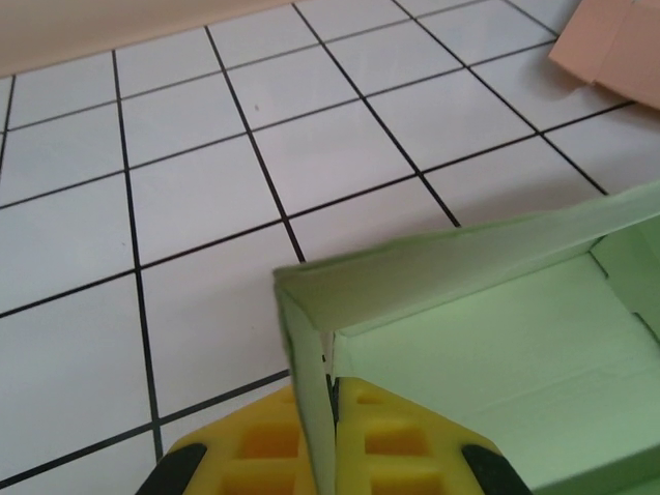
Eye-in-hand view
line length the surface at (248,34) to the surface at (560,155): 32.3 cm
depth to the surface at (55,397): 21.5 cm
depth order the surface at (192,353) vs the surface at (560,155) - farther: the surface at (560,155)
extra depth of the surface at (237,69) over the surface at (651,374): 19.8 cm
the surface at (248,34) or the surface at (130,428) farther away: the surface at (248,34)
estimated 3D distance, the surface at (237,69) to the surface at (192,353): 27.9 cm
